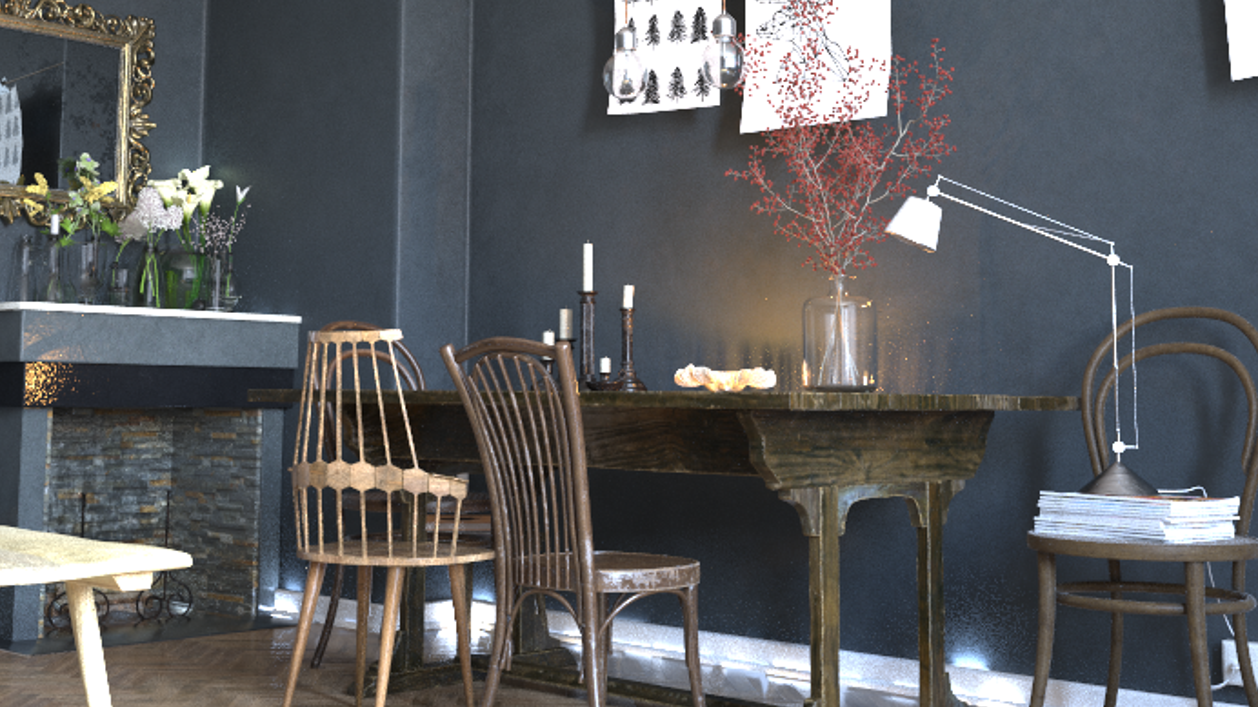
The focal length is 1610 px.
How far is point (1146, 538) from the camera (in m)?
3.218
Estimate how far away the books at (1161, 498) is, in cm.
322.4
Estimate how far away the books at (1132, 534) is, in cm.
322.1
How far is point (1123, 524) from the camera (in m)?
3.222
